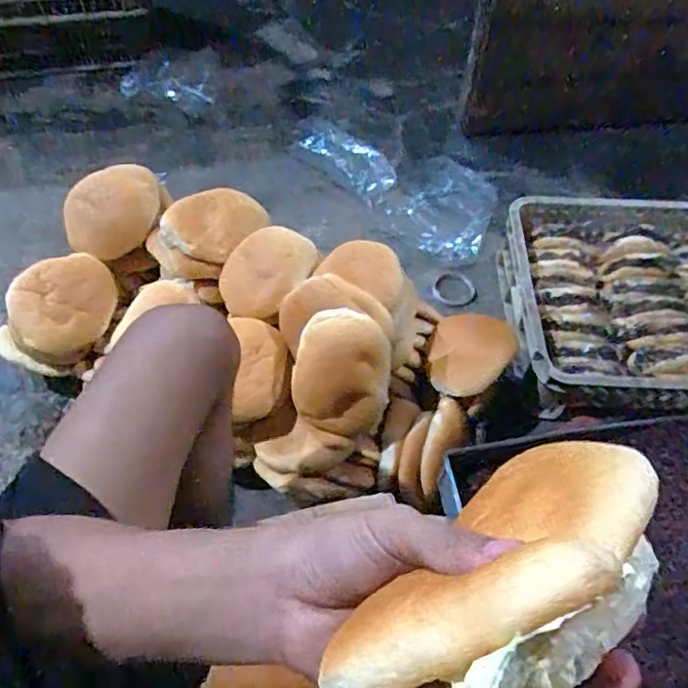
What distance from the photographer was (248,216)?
100.8cm

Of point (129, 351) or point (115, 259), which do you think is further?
point (115, 259)

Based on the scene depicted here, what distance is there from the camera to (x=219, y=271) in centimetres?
99.7

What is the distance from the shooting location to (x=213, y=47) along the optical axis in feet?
5.141

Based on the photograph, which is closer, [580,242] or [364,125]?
[580,242]

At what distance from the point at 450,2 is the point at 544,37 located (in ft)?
0.752

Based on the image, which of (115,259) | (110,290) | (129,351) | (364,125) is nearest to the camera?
(129,351)

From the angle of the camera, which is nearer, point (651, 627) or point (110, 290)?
point (651, 627)

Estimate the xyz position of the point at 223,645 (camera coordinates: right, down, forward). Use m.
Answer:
(-0.050, 0.125, 0.245)

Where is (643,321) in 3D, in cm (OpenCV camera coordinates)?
(57.1, -4.3, 110.0)

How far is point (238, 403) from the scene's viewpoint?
2.578 feet

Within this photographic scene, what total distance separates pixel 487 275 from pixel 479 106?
20.37 inches

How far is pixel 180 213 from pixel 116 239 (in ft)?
0.490

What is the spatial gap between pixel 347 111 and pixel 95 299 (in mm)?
932

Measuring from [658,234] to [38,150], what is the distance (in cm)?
162.1

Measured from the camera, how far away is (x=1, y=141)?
158.2 cm

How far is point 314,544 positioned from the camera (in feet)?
0.776

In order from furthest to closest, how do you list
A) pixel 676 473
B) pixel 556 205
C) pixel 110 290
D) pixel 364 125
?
pixel 364 125 > pixel 556 205 > pixel 110 290 > pixel 676 473

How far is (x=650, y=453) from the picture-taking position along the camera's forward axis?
653 mm

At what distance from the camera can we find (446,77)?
4.824 ft

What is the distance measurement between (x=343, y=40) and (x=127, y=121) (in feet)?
2.281

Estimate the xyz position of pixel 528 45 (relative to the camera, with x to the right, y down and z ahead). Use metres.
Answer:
(0.427, -0.691, 1.327)

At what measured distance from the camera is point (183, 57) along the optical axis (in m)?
1.558
